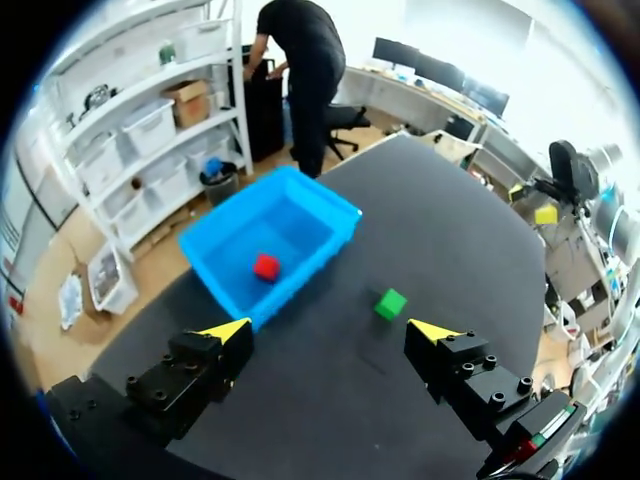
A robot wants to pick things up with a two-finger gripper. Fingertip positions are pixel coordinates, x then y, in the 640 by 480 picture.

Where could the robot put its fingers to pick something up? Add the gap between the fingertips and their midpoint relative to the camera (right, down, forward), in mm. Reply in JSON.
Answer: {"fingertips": [[252, 267], [285, 277]], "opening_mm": 54, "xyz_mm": [-91, 42, 308]}

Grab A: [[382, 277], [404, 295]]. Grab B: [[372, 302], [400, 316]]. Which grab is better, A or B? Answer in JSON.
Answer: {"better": "B", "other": "misses"}

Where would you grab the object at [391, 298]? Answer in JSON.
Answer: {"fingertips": [[374, 296], [401, 316]]}

